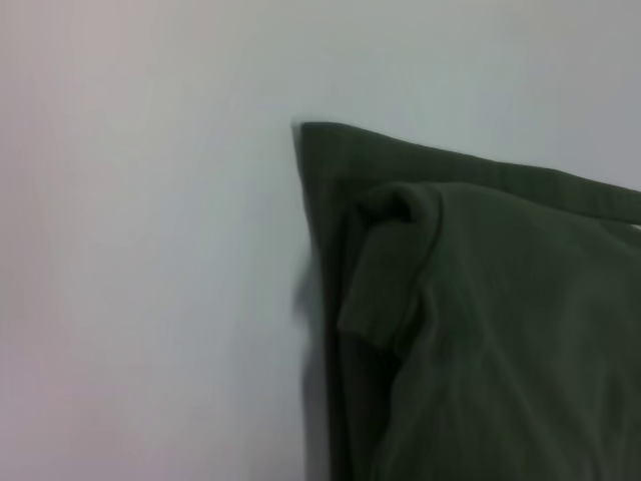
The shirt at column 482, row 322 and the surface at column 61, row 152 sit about 0.14 m from each other.
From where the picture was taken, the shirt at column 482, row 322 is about 0.19 m away.
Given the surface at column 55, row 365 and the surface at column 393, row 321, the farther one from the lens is the surface at column 393, row 321.
